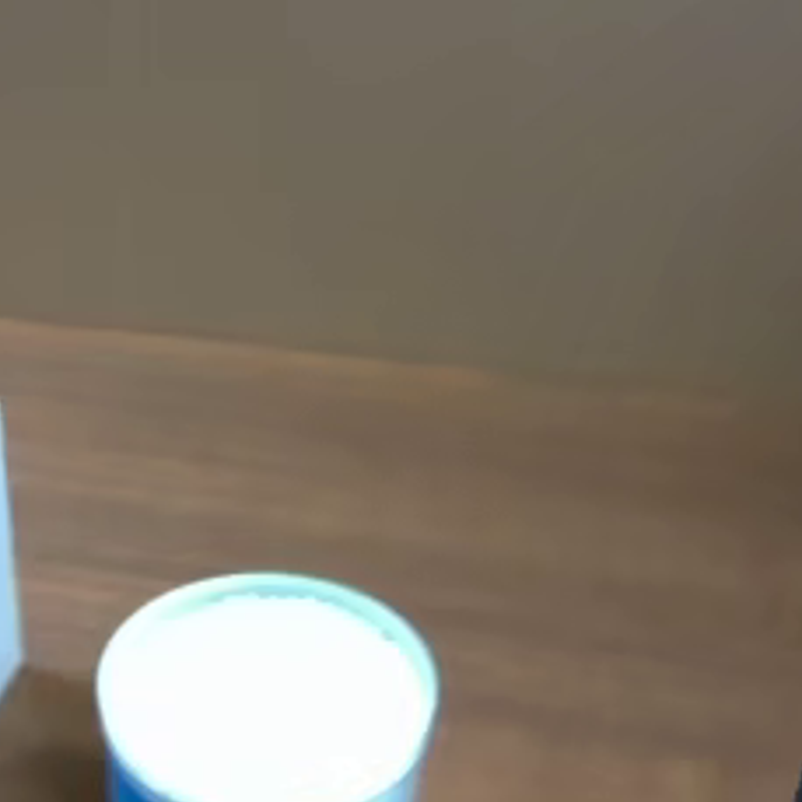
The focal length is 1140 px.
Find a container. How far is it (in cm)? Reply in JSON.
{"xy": [267, 674], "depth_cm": 27.3}
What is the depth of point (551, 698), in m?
0.38
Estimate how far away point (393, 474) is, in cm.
51.8
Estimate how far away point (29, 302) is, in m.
0.66
